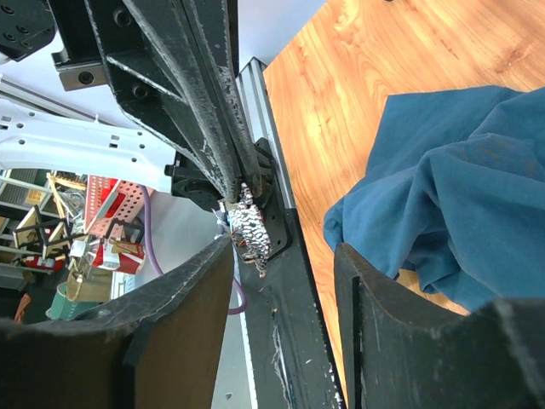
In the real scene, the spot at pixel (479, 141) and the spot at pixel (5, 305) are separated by 4.277 meters, point to point.
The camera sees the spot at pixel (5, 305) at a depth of 3.494 meters.
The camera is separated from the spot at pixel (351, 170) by 0.427 meters.
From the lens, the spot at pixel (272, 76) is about 0.631 meters away.
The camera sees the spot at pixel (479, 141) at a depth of 0.202 meters.
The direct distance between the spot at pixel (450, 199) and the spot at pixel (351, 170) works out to 0.233 meters.
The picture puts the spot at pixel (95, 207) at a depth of 0.930 meters.
